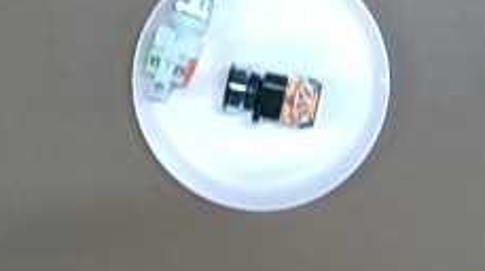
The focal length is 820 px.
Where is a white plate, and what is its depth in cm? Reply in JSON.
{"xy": [286, 20], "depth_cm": 60.3}
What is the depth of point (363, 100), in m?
0.600
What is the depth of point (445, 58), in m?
0.604
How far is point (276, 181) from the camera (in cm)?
60.3
